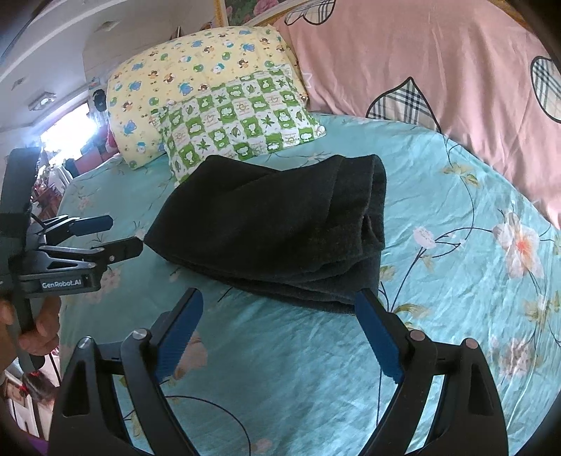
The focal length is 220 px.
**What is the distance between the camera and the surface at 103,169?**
I'd say 42.3 centimeters.

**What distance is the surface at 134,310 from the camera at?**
That's 18.9 centimeters.

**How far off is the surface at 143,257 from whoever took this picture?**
I'd estimate 25.1 centimeters.

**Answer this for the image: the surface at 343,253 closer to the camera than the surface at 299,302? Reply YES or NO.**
YES.

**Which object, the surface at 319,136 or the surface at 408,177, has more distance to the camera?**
Probably the surface at 319,136.

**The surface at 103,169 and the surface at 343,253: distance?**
About 62.0 centimeters apart.

